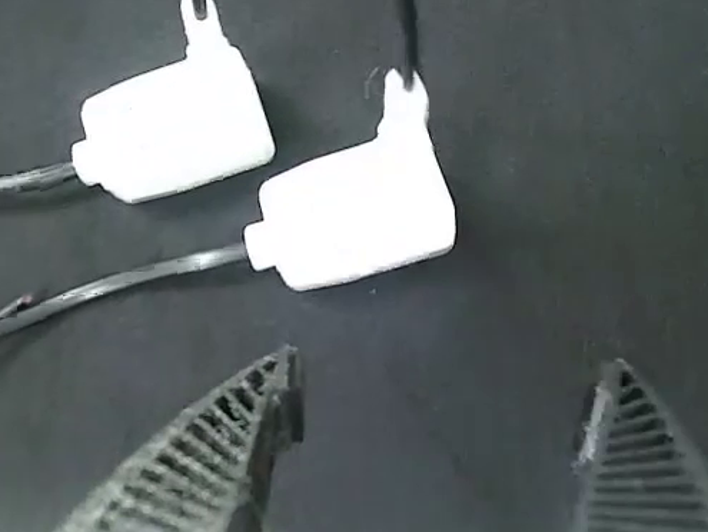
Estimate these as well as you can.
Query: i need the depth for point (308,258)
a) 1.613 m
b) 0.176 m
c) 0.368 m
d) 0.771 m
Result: b
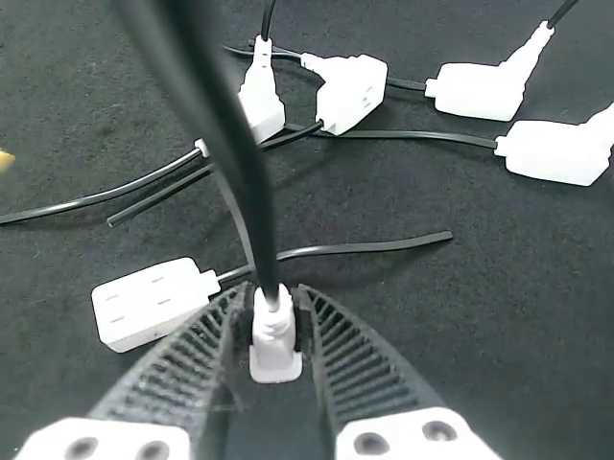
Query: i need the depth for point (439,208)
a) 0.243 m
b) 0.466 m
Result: a
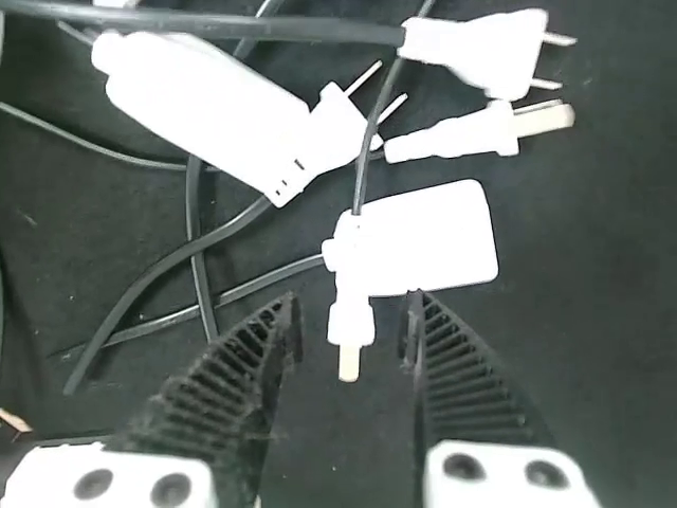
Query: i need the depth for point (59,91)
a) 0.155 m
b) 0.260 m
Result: a
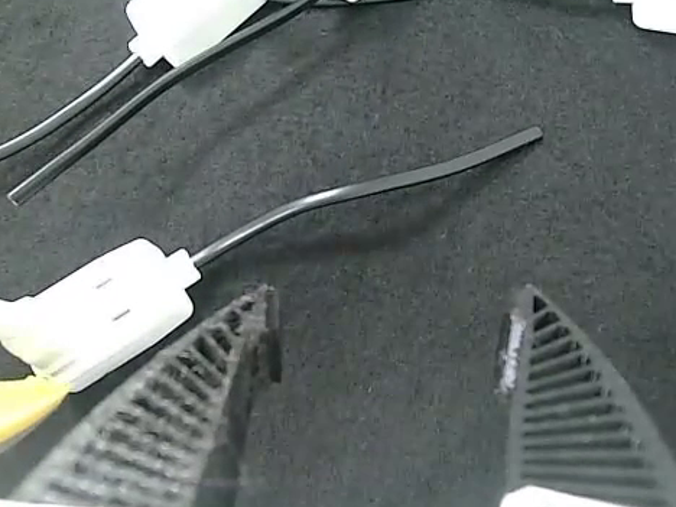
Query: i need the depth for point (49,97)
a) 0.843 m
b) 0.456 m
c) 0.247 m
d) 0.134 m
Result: c
